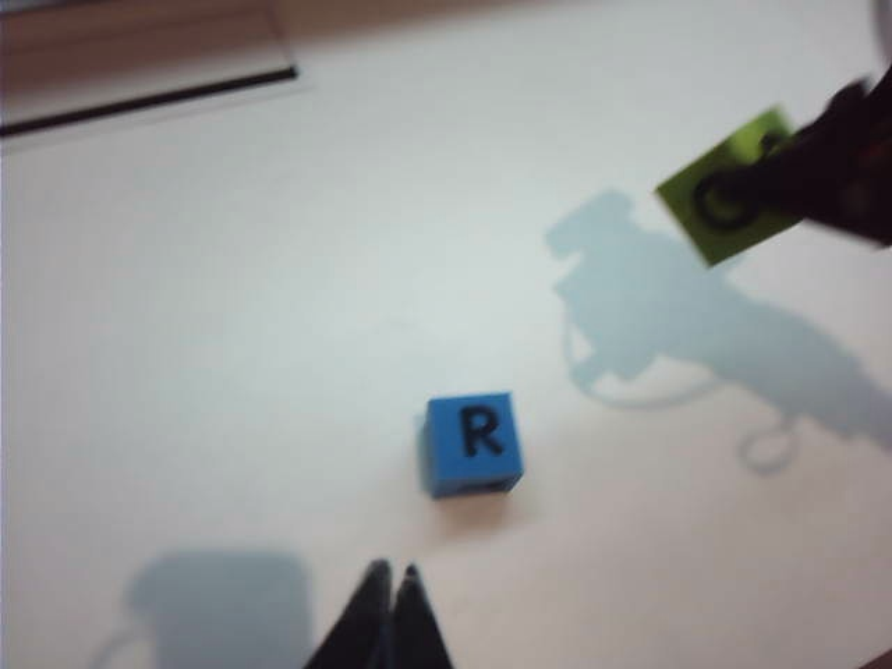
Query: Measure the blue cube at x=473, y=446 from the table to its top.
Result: 5 centimeters
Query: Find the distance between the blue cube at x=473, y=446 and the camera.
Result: 37 centimeters
